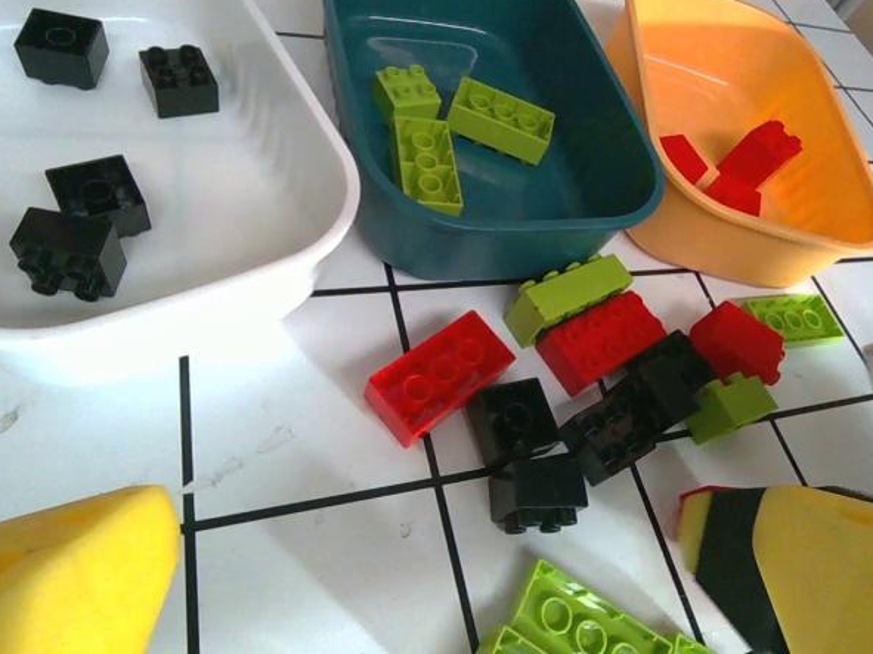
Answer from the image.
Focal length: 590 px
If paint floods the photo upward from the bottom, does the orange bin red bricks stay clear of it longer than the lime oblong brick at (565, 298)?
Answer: yes
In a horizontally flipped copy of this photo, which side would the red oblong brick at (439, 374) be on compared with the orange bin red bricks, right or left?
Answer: right
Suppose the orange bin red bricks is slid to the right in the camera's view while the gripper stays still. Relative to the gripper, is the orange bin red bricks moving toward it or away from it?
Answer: away from it
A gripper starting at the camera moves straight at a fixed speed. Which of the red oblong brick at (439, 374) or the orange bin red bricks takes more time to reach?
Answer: the orange bin red bricks
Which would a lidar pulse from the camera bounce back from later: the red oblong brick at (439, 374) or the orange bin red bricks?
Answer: the orange bin red bricks
